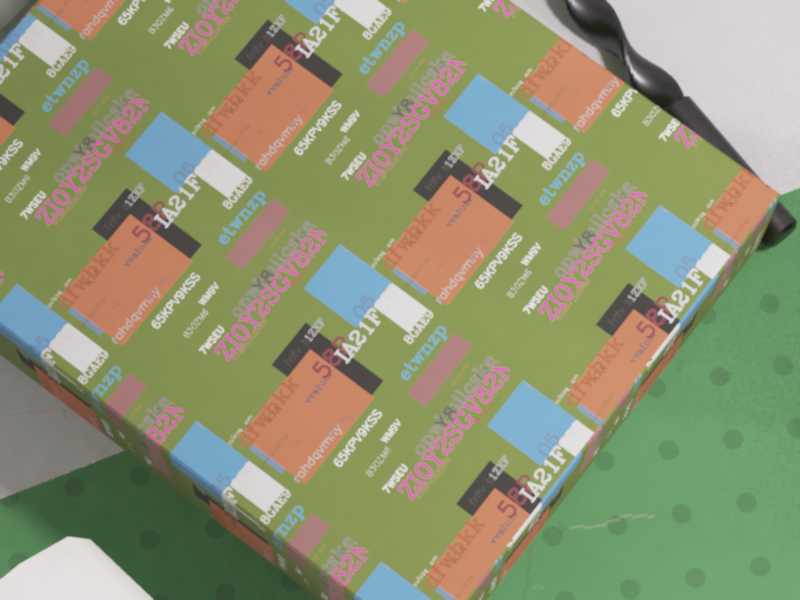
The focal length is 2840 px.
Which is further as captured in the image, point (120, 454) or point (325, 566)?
point (120, 454)

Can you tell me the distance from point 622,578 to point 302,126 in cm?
16.6

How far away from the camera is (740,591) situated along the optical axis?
0.854 meters

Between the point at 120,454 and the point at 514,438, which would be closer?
the point at 514,438

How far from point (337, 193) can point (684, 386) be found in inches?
5.02

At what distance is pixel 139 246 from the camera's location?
2.701 ft

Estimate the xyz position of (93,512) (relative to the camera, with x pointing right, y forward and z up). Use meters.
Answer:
(-0.093, 0.859, -0.064)

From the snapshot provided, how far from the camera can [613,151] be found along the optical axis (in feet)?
2.730

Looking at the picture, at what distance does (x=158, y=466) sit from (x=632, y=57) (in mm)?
196

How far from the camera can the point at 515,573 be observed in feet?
2.804

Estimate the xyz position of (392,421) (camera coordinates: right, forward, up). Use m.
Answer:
(-0.002, 0.810, -0.035)

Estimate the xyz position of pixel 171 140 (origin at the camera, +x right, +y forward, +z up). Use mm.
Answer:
(-67, 832, 47)

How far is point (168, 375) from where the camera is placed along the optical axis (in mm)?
813

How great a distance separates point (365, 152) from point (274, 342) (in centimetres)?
6.3

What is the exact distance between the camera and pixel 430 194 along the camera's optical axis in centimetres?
82.8

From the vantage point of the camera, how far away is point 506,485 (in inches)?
31.69

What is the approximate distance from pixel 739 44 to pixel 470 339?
153mm

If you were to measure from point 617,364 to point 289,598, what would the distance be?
125 mm

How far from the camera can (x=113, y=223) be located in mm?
825

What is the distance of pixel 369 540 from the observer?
80.0 cm
